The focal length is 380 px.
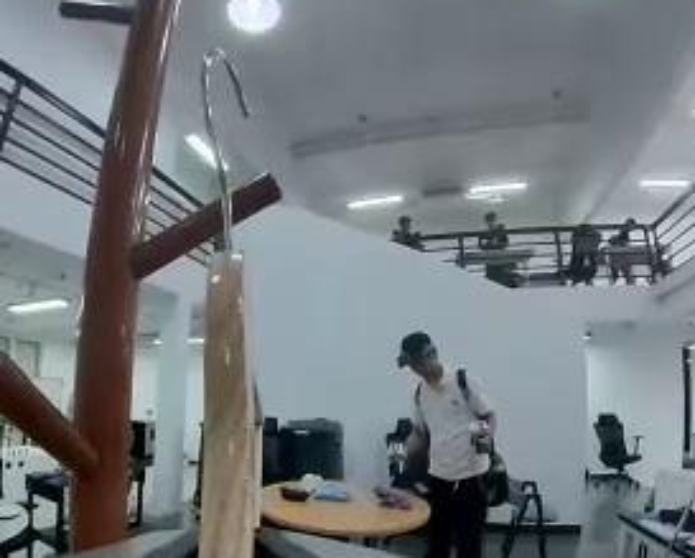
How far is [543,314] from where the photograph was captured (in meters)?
4.179

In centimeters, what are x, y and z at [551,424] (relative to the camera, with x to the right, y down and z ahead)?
(213.4, 138.0, 374.6)

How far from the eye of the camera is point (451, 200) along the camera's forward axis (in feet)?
26.019

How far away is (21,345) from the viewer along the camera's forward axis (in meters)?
4.904

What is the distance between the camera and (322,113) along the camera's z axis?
20.696ft

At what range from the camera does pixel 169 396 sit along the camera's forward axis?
3.742m

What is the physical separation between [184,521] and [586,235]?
6.833m

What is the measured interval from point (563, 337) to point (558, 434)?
3.250 ft

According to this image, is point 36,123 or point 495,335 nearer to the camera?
point 36,123

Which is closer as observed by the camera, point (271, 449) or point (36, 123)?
point (36, 123)

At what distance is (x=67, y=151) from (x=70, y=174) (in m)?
0.203

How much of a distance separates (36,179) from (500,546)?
17.141 feet

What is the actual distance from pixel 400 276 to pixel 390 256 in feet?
0.920

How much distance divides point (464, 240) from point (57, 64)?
6.144 meters

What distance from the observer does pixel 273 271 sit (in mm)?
4802

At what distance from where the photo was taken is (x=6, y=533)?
94.7 centimetres

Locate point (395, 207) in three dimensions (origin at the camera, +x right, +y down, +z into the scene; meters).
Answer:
(1.010, -1.463, 8.218)

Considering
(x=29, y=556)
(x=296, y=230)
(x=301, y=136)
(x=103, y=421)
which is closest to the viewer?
(x=103, y=421)

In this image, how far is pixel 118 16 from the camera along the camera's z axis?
0.267 meters

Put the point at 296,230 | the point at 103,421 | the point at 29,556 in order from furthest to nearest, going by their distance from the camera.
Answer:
the point at 296,230
the point at 29,556
the point at 103,421

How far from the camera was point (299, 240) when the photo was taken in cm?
490.0

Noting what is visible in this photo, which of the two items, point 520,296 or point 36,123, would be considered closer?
point 36,123

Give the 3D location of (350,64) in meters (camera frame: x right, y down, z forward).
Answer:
(0.152, -3.058, 5.412)
